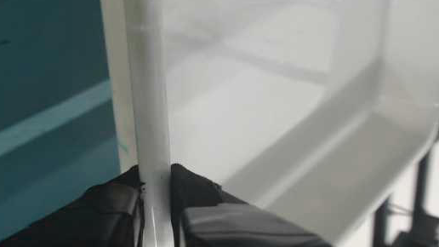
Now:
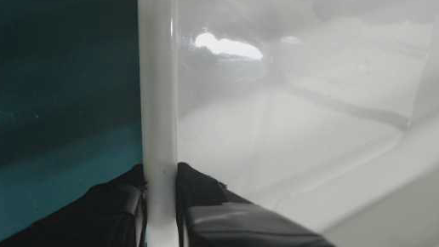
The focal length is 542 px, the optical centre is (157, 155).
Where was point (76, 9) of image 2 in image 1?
out of view
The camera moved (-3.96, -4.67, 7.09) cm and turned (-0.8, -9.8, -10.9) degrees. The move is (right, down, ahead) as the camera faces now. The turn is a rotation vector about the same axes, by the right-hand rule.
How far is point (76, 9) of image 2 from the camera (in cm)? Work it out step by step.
Same point in image 1: out of view, so can't triangulate
Depth by eye ≈ 14.8 cm
